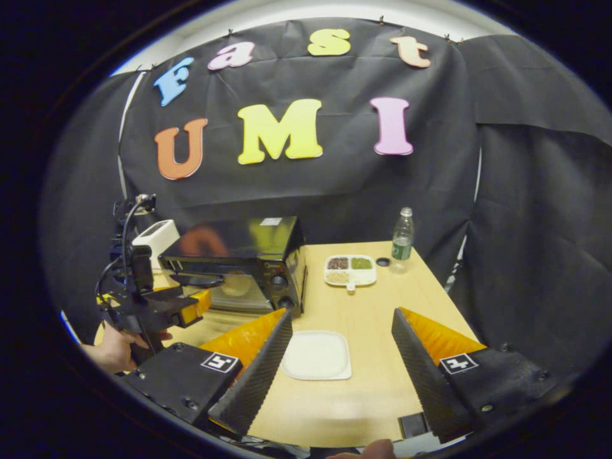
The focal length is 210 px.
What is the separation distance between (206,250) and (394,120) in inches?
33.20

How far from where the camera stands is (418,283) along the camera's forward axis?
0.488m

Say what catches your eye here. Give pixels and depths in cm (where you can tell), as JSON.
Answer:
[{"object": "sectioned dish", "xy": [350, 270], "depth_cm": 57.6}, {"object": "electric oven", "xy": [239, 261], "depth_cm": 38.5}, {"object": "water bottle", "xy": [403, 239]}, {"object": "white plate", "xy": [316, 354], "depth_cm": 34.2}]

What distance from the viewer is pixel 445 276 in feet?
3.050

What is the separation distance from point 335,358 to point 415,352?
12.91 inches

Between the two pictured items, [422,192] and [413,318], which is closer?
[413,318]

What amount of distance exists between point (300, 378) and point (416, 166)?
0.912 meters

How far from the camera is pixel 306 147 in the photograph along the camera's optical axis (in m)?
0.773

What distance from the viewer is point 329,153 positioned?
768 millimetres

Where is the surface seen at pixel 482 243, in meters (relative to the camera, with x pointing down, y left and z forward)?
(0.069, -0.810, 0.688)

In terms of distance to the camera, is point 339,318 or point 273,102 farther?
point 273,102

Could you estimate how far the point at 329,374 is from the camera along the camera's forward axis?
290mm

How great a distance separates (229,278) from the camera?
0.421 m

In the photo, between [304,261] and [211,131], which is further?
[211,131]

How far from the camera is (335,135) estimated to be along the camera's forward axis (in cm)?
74.0

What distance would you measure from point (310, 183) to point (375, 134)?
1.164ft

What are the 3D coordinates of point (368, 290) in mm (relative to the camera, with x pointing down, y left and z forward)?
(185, -162, 504)

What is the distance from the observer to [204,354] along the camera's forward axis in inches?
2.82
